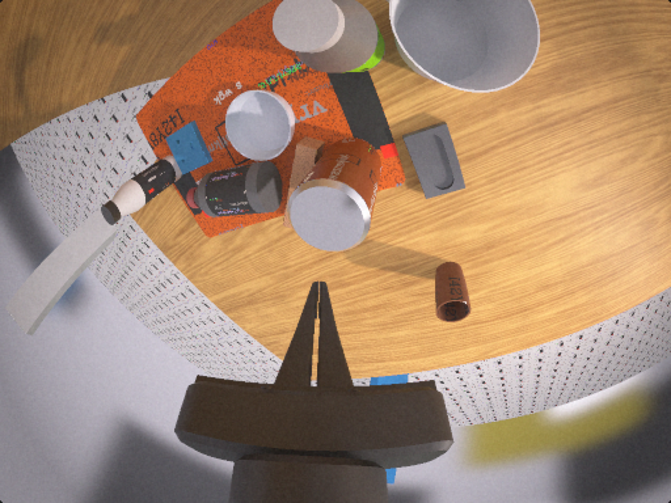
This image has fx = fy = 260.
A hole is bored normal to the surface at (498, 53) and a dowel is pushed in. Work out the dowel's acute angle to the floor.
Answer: about 1 deg
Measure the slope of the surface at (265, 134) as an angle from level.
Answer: about 0 deg
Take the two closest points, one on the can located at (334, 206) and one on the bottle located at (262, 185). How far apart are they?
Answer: about 61 millimeters
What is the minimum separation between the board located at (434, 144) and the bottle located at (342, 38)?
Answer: about 78 millimeters
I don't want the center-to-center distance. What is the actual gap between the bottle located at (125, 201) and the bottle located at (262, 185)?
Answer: about 43 millimeters
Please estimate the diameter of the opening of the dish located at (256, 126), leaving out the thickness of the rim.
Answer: about 80 millimeters
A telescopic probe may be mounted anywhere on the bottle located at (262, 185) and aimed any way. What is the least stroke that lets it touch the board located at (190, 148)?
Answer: about 16 millimeters
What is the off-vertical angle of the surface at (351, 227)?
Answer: about 90 deg
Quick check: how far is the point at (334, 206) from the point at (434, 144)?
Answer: about 142 millimeters
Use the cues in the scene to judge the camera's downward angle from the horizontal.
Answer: about 48 deg
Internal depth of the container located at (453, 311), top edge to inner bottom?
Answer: about 71 millimeters
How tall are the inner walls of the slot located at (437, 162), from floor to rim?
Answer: about 5 millimeters
